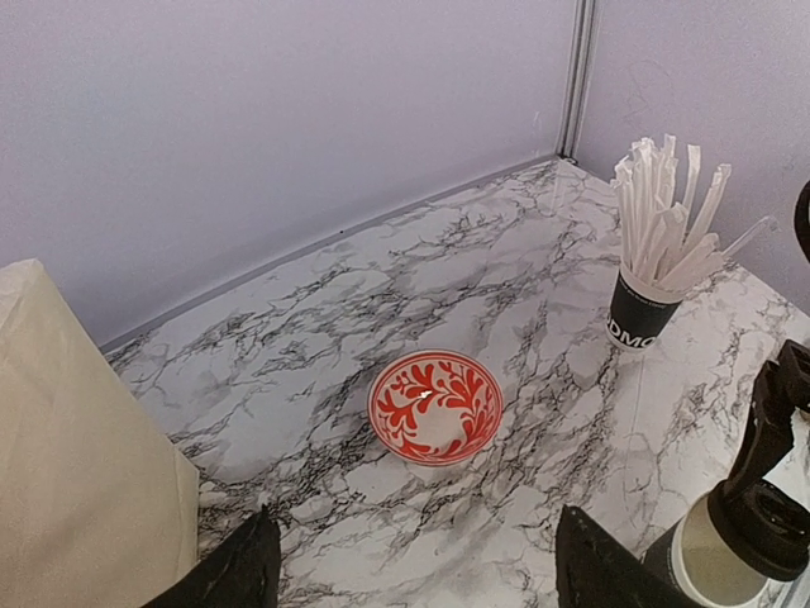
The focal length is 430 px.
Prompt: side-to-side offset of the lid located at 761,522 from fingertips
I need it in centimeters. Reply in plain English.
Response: It's 19.4 cm right.

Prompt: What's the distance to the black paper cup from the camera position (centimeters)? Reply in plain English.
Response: Approximately 40.3 cm.

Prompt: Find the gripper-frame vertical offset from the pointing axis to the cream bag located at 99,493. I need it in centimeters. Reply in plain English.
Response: You'd move 9.2 cm down.

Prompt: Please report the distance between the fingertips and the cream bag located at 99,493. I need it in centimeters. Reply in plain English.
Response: 22.1 cm, roughly.

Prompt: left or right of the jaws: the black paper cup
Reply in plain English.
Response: Looks like right.

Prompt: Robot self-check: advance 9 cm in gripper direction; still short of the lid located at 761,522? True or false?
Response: False.

